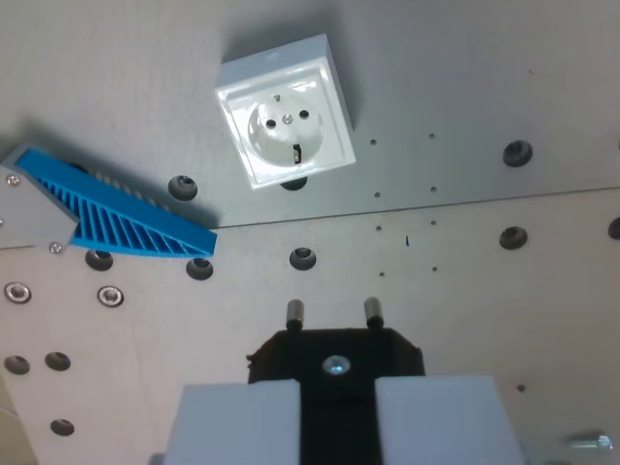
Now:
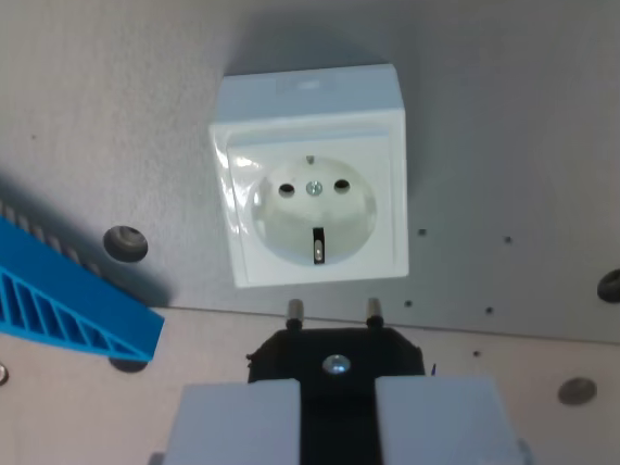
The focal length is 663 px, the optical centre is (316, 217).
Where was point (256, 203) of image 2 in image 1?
[251, 132]
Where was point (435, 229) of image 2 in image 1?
[382, 139]
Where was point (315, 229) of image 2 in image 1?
[294, 145]
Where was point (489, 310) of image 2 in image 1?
[433, 188]
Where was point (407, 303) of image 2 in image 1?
[376, 194]
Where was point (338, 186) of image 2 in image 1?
[301, 115]
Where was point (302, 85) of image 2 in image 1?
[268, 57]
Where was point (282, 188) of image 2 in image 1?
[268, 123]
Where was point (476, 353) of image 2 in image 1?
[432, 223]
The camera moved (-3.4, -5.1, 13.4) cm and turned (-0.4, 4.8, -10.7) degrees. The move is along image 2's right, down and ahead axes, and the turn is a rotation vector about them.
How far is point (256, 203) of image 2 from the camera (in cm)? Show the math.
In image 1: (251, 132)
Lens distortion: small
Corrected for the turn = (251, 132) rotated by (0.4, -4.8, 10.7) degrees = (212, 110)
Parallax in y = 110 - 203 = -93 px
Pixels from centre = 110 - 217 = -107 px
Depth = (focal length · move down - pixels from centre · move ahead) / parallax = (663 · (-5.1) - (-107) · 13.4) / (-93) = (-3381.3 - (-1433.8)) / (-93) = -1947.5 / (-93) = 20.9 cm
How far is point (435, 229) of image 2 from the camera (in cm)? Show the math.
In image 1: (382, 139)
Lens distortion: small
Corrected for the turn = (382, 139) rotated by (0.4, -4.8, 10.7) degrees = (340, 143)
Parallax in x = 340 - 435 = -95 px
Pixels from centre = 340 - 316 = 24 px
Depth = (focal length · move right - pixels from centre · move ahead) / parallax = (663 · (-3.4) - 24 · 13.4) / (-95) = (-2254.2 - 321.6) / (-95) = -2575.8 / (-95) = 27.1 cm
